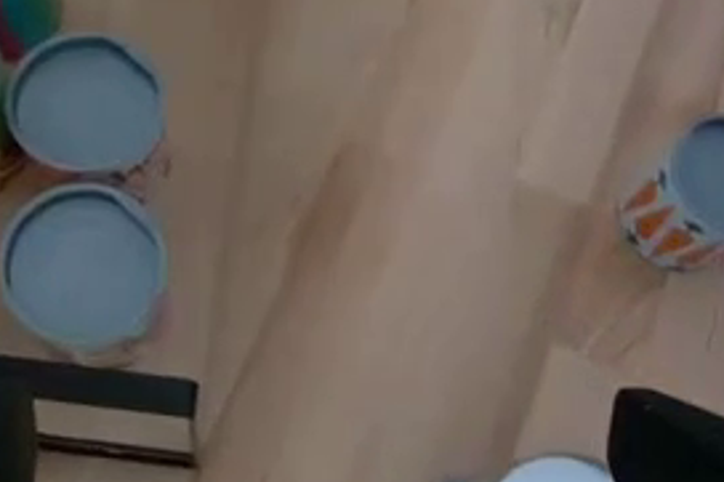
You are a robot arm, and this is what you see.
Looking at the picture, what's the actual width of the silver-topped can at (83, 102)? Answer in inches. That'd be about 2.5 in.
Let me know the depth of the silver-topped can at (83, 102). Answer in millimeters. The camera is 353 mm from the silver-topped can at (83, 102).
